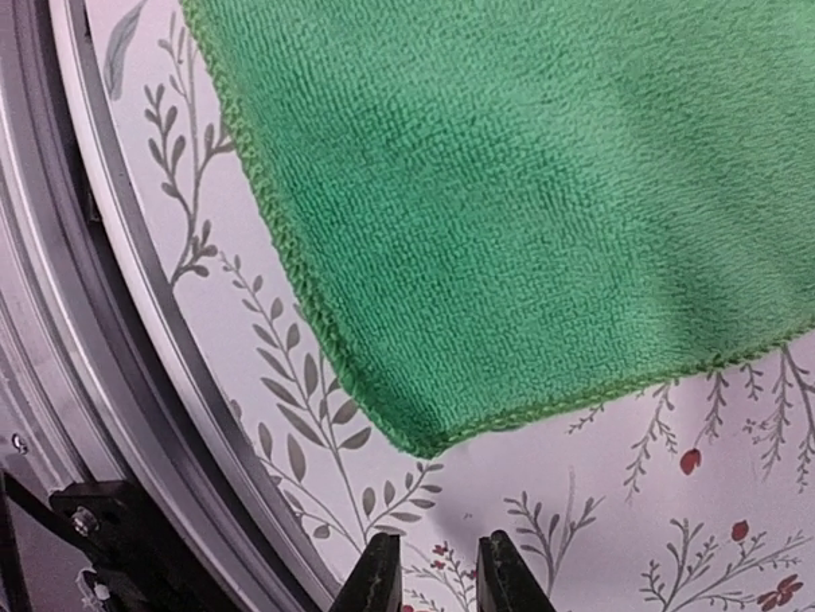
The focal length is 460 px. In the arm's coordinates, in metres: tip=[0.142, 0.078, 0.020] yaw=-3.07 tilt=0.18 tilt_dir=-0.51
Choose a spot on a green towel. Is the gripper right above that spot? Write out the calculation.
Green towel: pixel (542, 205)
Where the gripper would land: (447, 503)
Error right in the image: about 0.018 m
Error up in the image: about 0.072 m
Image right, in the arm's axes = (cos(yaw), sin(yaw)) = (cos(-3.07), sin(-3.07)) = (-0.997, -0.072)
Image up, in the arm's axes = (-sin(yaw), cos(yaw)) = (0.072, -0.997)
Move = error right * image right + error up * image up = 0.018 * (-0.997, -0.072) + 0.072 * (0.072, -0.997) = (-0.013, -0.073) m
New position = tip + move = (0.142, 0.078) + (-0.013, -0.073) = (0.129, 0.005) m
Length of the move = sqrt((-0.013)^2 + (-0.073)^2) = 0.074 m
Lined up (within 0.02 m)? 0.074 >= 0.02, so no
